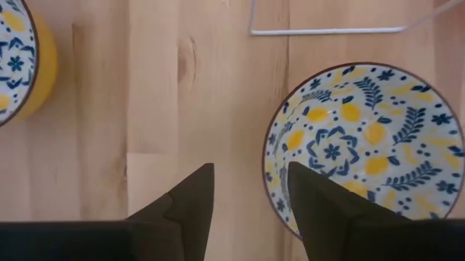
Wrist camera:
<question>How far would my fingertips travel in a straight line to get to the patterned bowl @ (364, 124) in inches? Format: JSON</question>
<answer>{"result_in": 4.7}</answer>
